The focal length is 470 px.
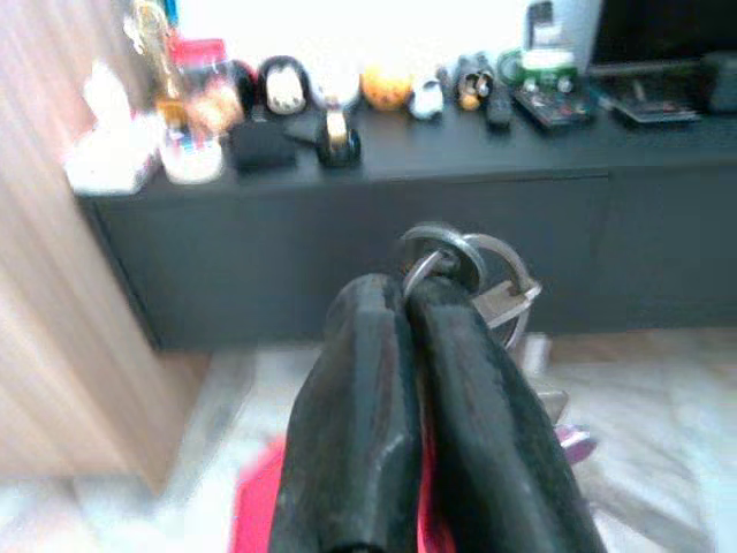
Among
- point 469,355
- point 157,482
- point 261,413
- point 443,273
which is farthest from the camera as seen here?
point 261,413

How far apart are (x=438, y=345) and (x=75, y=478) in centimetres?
113.0

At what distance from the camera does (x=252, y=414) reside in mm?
1026

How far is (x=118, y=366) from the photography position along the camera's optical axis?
769 millimetres

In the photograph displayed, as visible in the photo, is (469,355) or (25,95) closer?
(469,355)

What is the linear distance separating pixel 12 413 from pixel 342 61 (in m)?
0.81

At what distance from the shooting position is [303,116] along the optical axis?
32.67 inches

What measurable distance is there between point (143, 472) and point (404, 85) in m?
0.86

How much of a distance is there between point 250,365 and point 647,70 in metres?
1.04

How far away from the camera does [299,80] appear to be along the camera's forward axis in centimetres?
89.3

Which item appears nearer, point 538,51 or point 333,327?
point 333,327

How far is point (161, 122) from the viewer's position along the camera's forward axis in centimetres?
78.1

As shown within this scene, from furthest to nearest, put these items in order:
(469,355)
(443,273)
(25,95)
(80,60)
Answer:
(80,60)
(25,95)
(443,273)
(469,355)

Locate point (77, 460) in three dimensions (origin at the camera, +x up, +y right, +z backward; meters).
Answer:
(-0.336, -0.509, -0.812)

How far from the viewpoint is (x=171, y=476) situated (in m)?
0.91

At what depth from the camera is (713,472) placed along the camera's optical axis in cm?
85.5

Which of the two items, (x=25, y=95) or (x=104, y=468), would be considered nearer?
(x=25, y=95)

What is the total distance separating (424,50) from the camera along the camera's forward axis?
3.126 ft

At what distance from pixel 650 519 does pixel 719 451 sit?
21.8 centimetres

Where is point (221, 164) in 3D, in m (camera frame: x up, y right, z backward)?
(0.165, -0.230, -0.730)

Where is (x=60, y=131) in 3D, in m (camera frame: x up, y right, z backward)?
(0.199, -0.447, -0.673)

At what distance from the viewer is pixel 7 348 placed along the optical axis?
62.8 cm

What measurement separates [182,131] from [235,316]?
35.3cm
